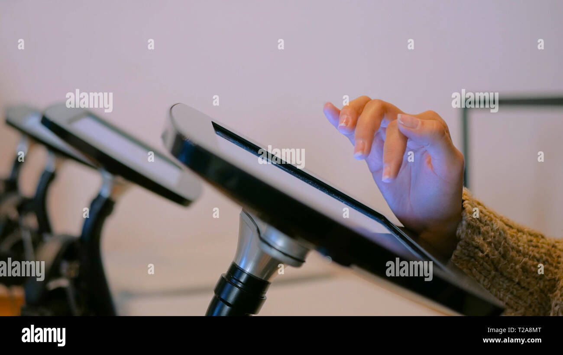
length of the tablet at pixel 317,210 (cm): 28.1
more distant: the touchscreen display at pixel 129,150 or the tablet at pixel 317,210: touchscreen display
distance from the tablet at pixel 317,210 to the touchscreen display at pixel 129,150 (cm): 47.1
